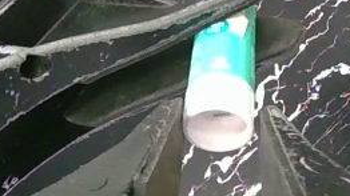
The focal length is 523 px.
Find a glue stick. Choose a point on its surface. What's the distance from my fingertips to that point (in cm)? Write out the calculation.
Where the fingertips would meet: pixel (221, 120), depth: about 14.9 cm
Glue stick: pixel (223, 68), depth: about 14.3 cm
Forward = object depth - fingertip depth = 14.3 - 14.9 = -0.6 cm
Right of the fingertips: about 0.1 cm
Down from the fingertips: about -1.5 cm
Total distance = sqrt(forward^2 + right^2 + down^2) = sqrt((-0.6)^2 + 0.1^2 + (-1.5)^2) = 1.6 cm
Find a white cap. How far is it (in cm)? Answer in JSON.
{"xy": [218, 126], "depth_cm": 13.9}
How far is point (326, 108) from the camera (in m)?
0.50
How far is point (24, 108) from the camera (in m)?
0.16
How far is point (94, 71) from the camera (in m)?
0.16
